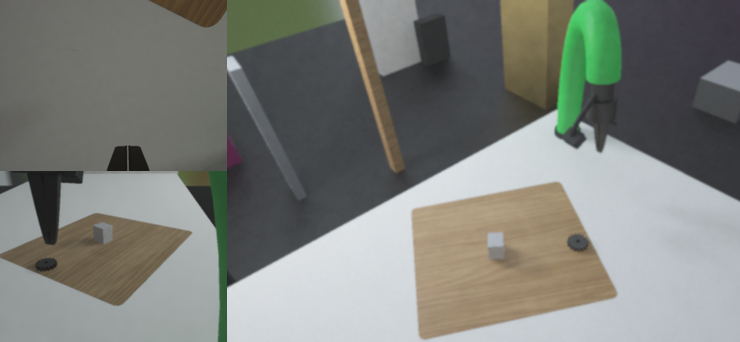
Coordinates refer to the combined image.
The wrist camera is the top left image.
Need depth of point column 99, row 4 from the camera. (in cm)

about 20.8cm

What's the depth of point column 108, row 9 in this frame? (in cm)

about 21.0cm

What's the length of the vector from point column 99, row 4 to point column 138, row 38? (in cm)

about 6.1cm

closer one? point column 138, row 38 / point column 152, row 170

point column 138, row 38

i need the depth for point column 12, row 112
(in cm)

about 30.5cm

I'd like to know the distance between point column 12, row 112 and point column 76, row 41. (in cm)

about 17.3cm

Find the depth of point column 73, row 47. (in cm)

about 23.8cm

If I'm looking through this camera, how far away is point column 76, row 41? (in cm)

about 23.3cm

